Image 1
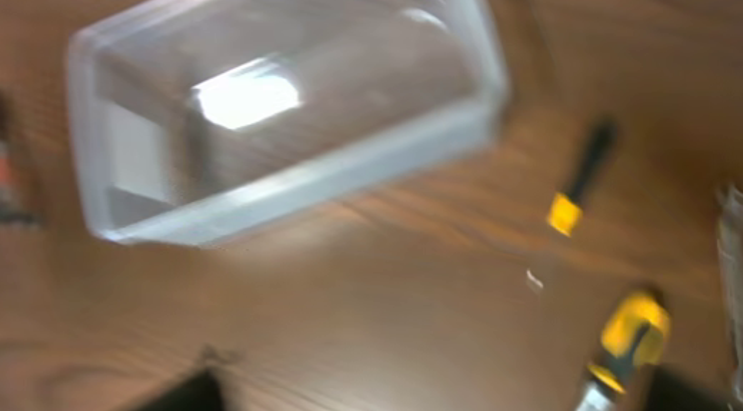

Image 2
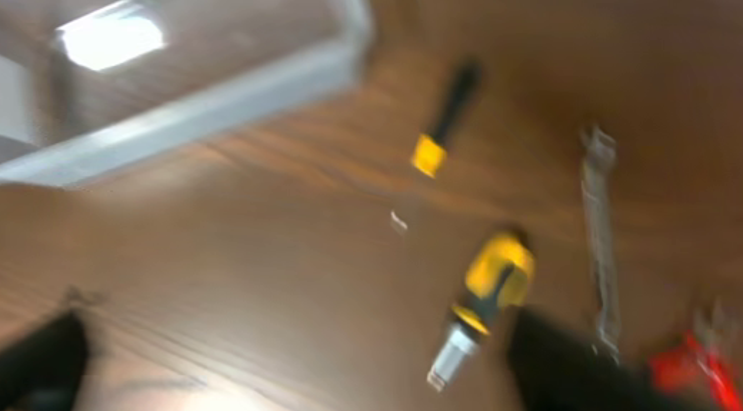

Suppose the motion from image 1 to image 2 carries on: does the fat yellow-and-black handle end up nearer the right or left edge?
left
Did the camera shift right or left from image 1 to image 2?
right
